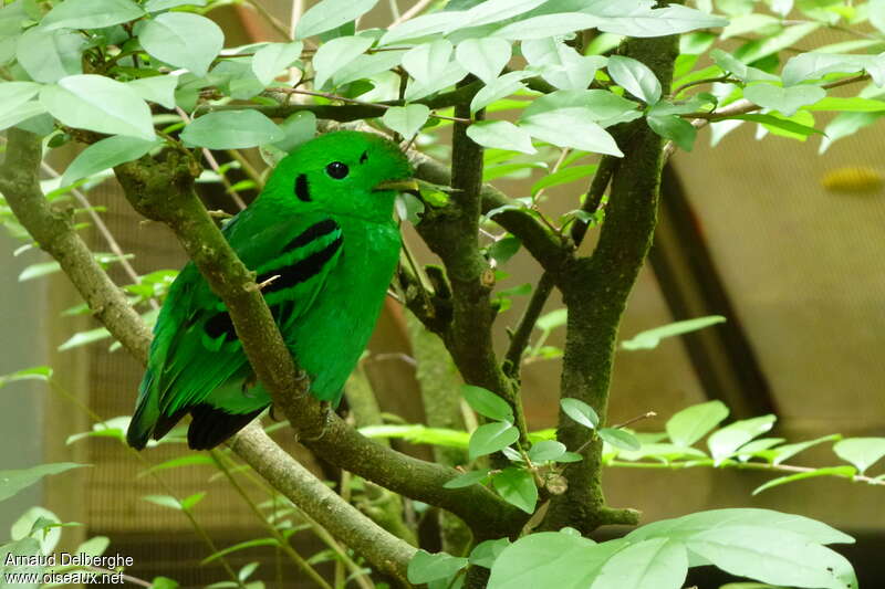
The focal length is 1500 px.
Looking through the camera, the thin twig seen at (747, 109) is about 582 mm away.
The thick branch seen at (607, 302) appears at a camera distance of 636 mm.
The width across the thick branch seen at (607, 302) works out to 27 mm.
